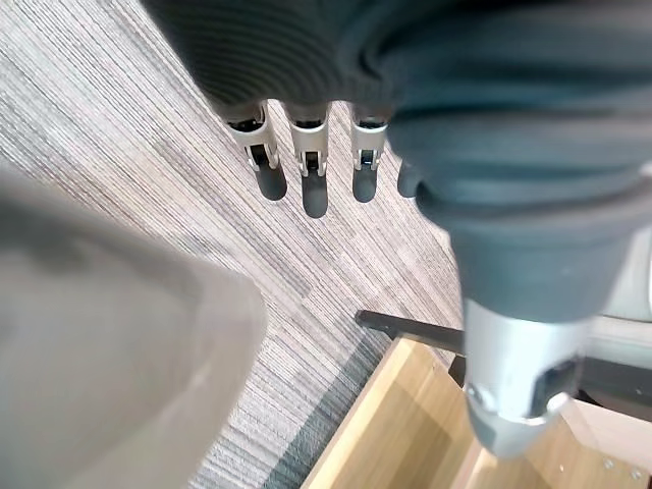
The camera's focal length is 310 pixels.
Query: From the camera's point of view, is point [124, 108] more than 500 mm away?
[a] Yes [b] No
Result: [b]
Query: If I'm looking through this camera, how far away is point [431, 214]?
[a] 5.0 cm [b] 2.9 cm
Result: [a]
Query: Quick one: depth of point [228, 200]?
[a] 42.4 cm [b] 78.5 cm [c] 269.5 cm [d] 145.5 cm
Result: [a]
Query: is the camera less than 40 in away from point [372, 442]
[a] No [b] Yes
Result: [b]
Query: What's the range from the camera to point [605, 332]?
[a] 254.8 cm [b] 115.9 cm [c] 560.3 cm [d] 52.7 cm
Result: [d]
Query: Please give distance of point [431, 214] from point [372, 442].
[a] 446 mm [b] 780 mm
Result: [a]
